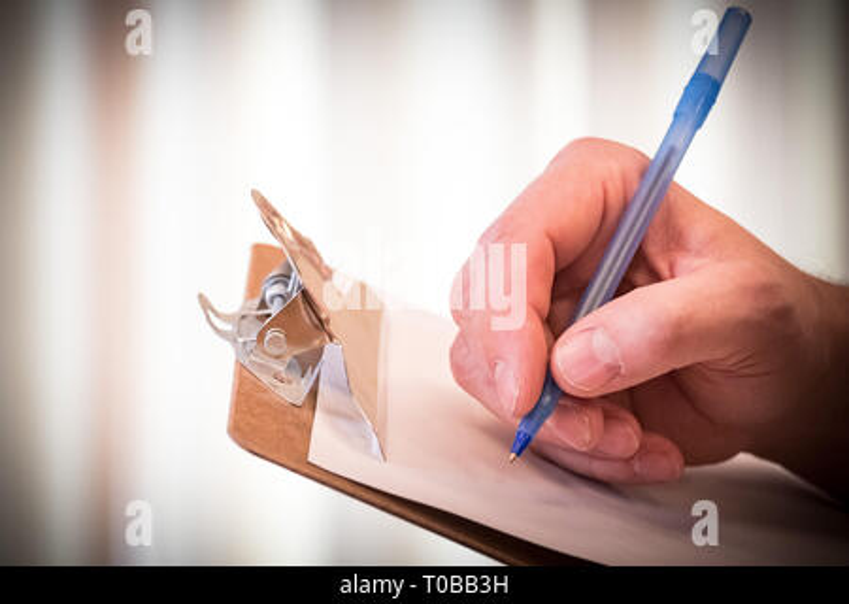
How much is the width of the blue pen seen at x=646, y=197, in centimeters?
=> 0.8 centimeters
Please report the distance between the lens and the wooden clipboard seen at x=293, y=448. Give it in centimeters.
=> 35.3 centimeters
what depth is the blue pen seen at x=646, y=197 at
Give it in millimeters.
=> 383 millimeters
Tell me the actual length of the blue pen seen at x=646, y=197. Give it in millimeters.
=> 158 millimeters
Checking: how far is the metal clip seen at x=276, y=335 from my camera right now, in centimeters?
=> 36.7 centimeters
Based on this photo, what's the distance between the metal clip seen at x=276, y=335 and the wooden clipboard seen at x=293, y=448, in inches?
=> 1.4 inches
